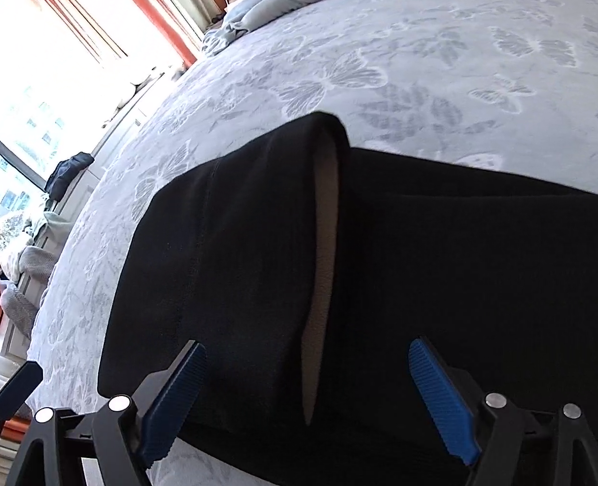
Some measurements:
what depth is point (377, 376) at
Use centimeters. I'd estimate 12.6 centimeters.
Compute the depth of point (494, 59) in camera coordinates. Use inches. Looks like 9.0 inches.
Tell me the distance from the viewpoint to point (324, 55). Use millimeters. I'd say 378 millimeters.
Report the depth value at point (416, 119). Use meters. I'd say 0.226 meters.
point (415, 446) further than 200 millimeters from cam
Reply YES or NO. NO
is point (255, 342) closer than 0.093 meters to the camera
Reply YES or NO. NO
